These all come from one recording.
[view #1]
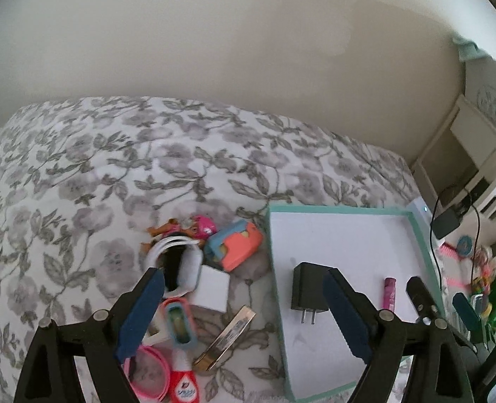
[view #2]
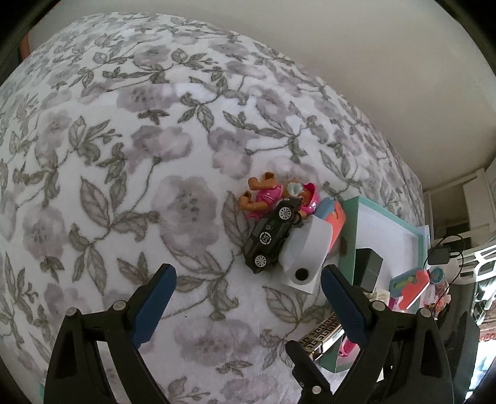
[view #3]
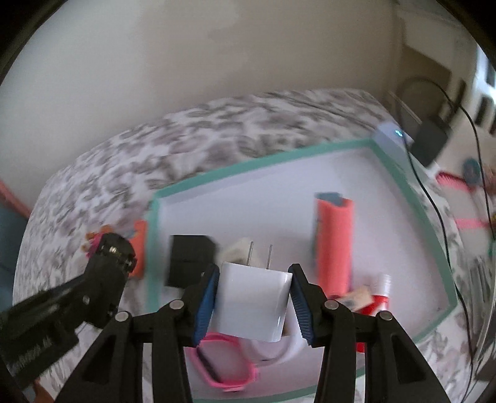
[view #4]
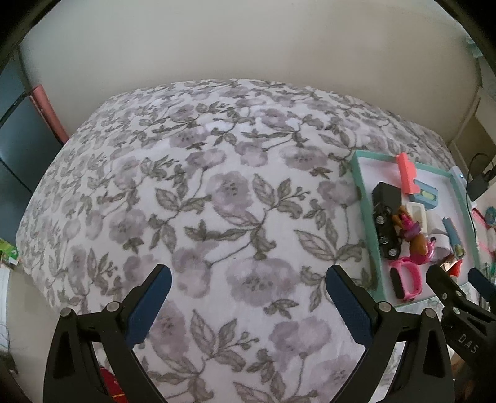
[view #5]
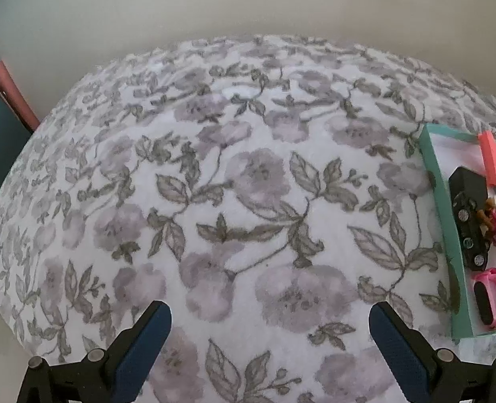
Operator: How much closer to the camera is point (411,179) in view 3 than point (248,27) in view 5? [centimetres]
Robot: 27.2 centimetres
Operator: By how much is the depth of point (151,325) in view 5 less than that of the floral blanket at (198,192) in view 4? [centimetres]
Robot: 17.9 centimetres
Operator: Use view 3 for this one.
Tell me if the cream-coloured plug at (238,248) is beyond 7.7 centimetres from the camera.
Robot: yes
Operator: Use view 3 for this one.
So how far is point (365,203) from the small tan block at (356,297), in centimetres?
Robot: roughly 11.7 centimetres
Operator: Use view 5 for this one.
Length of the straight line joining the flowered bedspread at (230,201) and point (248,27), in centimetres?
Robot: roughly 46.7 centimetres
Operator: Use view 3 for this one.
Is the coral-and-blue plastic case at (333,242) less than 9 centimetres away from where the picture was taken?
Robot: no
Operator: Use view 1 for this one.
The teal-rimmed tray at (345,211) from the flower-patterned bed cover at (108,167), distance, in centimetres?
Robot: roughly 36.9 centimetres
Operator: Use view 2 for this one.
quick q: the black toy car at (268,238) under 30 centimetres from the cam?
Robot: yes
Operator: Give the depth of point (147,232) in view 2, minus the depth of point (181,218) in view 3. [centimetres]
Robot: -6.9 centimetres
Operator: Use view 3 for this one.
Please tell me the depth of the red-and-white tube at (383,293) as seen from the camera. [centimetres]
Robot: roughly 12.7 centimetres
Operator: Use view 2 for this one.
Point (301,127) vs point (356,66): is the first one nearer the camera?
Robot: yes
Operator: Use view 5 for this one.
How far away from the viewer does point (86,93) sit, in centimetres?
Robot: roughly 49.4 centimetres
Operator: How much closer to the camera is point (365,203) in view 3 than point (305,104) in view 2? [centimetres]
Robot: 7.7 centimetres
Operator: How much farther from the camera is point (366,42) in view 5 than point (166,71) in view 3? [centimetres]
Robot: 7.4 centimetres
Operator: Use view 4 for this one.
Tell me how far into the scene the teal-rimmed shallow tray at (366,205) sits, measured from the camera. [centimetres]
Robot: roughly 21.4 centimetres
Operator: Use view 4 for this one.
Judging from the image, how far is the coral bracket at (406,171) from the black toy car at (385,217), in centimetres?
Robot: roughly 12.2 centimetres
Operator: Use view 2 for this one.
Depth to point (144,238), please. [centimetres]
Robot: roughly 14.9 centimetres
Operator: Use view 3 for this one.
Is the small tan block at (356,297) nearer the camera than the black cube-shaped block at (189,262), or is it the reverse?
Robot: the small tan block
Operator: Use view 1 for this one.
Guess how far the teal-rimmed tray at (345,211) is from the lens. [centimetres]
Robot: roughly 29.6 centimetres
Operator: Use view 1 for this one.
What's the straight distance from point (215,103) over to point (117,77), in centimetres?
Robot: roughly 27.5 centimetres
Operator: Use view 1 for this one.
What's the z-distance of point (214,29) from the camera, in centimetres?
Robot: roughly 34.7 centimetres
